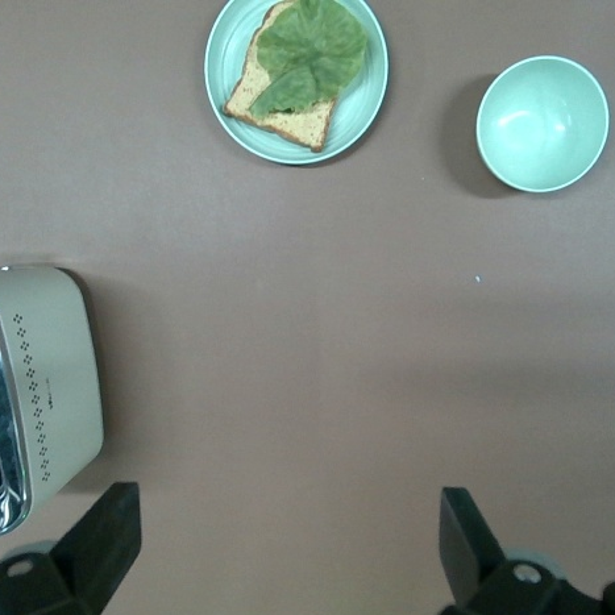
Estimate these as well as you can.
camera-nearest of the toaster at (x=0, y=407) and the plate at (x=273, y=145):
toaster
